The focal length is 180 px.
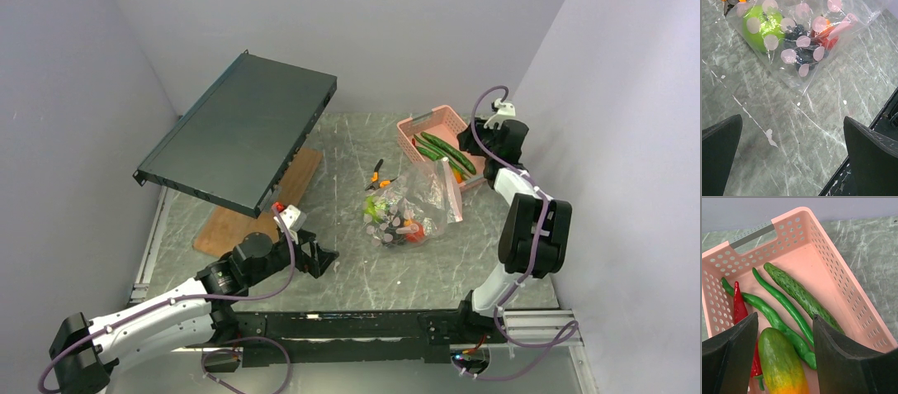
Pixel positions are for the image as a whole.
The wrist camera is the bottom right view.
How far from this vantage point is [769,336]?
0.246m

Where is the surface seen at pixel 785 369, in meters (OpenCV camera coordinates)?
(-0.019, 0.093, 0.223)

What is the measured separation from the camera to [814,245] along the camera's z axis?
13.27 inches

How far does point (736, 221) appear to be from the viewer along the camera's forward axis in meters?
0.391

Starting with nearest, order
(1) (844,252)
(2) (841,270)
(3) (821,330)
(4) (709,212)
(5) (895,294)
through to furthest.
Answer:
(3) (821,330) < (2) (841,270) < (5) (895,294) < (1) (844,252) < (4) (709,212)

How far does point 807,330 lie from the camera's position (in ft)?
0.887

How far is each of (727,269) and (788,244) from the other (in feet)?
0.413

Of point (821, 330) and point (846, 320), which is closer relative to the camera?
point (821, 330)

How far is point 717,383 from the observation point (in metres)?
0.067

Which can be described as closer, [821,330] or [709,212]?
[821,330]

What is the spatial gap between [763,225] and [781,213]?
99mm

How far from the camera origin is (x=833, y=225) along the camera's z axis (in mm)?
370

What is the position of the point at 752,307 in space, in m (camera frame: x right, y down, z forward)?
(-0.087, 0.021, 0.323)

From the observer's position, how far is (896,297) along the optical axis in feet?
0.973

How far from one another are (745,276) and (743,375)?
10.86 inches

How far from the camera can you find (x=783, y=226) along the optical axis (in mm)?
298

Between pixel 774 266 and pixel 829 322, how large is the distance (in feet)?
0.478
